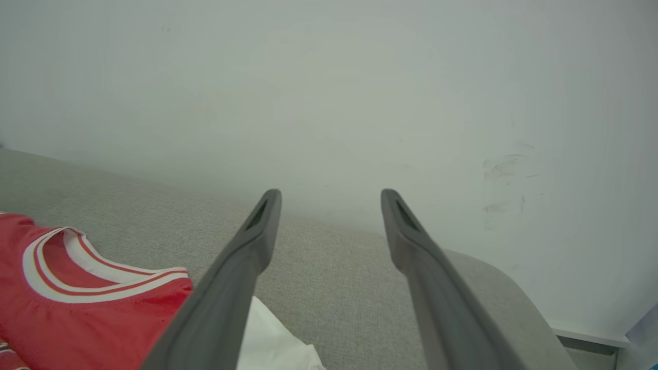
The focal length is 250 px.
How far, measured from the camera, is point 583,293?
0.609 meters

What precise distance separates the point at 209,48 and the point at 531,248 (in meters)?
0.856

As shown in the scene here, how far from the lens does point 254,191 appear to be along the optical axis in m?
0.628

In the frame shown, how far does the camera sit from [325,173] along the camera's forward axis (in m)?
0.581

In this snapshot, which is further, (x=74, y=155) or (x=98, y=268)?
(x=74, y=155)

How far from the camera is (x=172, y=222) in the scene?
0.340 metres

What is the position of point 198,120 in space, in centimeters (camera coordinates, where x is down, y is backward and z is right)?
(-14.4, -57.6, -30.0)

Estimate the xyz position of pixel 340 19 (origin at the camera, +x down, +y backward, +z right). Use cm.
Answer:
(-30.1, -45.6, 2.4)

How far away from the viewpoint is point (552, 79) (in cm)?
44.1

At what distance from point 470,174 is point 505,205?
11.3 centimetres

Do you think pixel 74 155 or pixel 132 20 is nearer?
pixel 132 20

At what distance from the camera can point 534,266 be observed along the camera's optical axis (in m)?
0.599

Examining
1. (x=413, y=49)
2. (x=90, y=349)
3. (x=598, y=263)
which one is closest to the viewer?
(x=90, y=349)

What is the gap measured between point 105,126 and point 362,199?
2.236ft

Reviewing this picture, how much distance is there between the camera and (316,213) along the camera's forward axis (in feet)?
2.058

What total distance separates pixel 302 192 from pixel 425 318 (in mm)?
552

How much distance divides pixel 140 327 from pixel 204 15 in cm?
54.3

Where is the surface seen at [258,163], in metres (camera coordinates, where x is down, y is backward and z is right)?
(-0.045, -0.597, -0.165)

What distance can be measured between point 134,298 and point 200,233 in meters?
0.111

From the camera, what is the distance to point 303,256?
1.070ft

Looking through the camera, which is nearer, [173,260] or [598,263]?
[173,260]

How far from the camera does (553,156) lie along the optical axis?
19.39 inches

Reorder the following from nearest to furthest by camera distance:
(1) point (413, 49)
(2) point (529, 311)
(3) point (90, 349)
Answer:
(3) point (90, 349)
(2) point (529, 311)
(1) point (413, 49)
